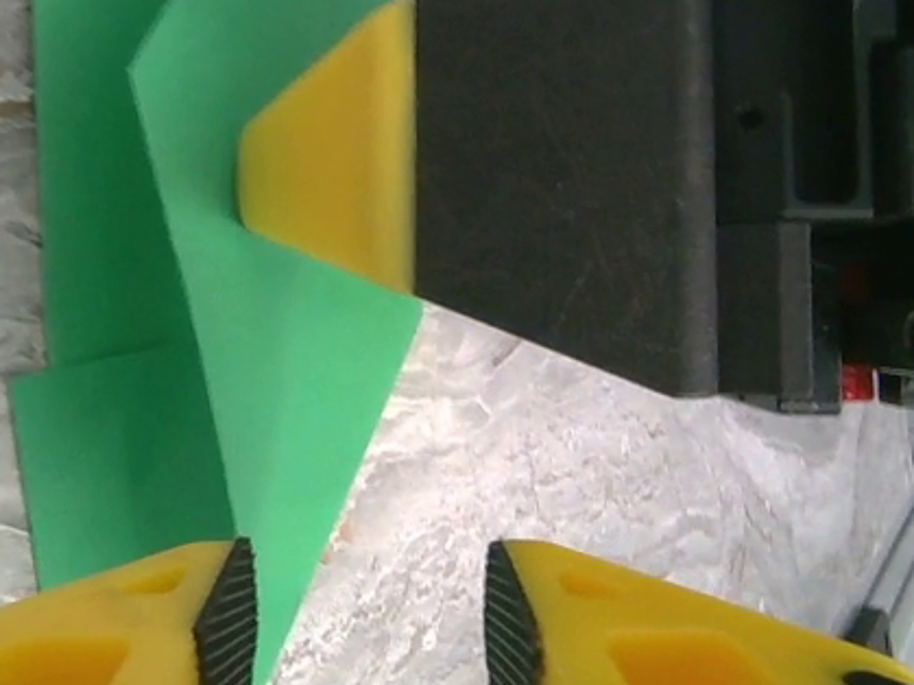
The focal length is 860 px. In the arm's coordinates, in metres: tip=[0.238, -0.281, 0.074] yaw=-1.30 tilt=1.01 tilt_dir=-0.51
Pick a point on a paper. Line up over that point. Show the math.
Paper: at (145, 385)
Spot straight below the gripper: (77, 540)
Error right in the picture ≈ 0.011 m
Error up in the picture ≈ 0.024 m
Picture right, in the arm's axes = (cos(yaw), sin(yaw)) = (cos(-1.30), sin(-1.30)) = (0.267, -0.964)
Picture up, in the arm's axes = (-sin(yaw), cos(yaw)) = (0.964, 0.267)
Move = error right × picture right + error up × picture up = 0.011 × (0.267, -0.964) + 0.024 × (0.964, 0.267) = (0.026, -0.004) m
Goal = tip + move = (0.238, -0.281) + (0.026, -0.004) = (0.264, -0.285) m
Distance to move = √(0.026² + (-0.004)²) = 0.026 m
Lined up already (within 0.02 m)? 0.026 ≥ 0.02, so no
